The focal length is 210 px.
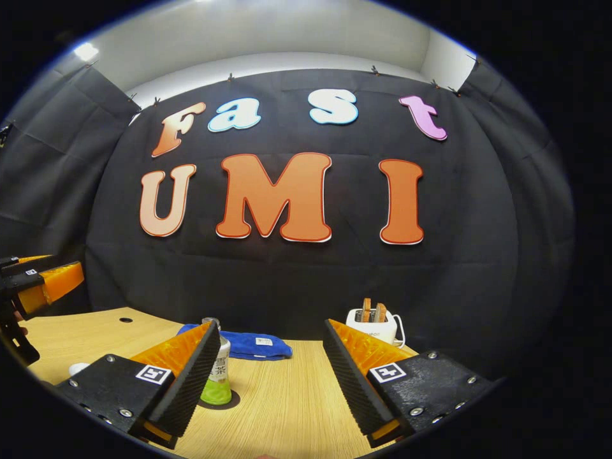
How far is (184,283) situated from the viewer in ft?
1.830

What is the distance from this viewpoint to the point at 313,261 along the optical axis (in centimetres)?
55.2

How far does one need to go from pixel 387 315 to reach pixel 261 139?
2.317ft

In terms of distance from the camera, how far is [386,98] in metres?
0.654

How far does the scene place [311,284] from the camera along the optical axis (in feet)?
1.792

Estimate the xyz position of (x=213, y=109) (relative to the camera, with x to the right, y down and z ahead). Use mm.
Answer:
(-369, -602, 682)

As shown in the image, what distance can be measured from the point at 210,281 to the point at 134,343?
0.342 meters

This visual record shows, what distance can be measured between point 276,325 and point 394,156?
69.8 centimetres

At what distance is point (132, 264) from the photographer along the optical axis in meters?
0.567

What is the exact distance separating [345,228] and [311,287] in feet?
0.676

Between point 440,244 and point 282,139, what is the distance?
0.629 metres

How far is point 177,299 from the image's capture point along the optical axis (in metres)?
0.551

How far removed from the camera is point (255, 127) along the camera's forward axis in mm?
638

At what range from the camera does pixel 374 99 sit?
2.139 ft

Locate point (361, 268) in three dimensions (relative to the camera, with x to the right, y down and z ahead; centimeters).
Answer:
(15.5, 11.8, 54.3)

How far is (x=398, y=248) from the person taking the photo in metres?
0.542

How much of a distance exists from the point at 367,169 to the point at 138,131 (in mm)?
1169

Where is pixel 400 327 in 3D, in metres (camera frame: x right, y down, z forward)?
(0.305, 0.330, 0.516)
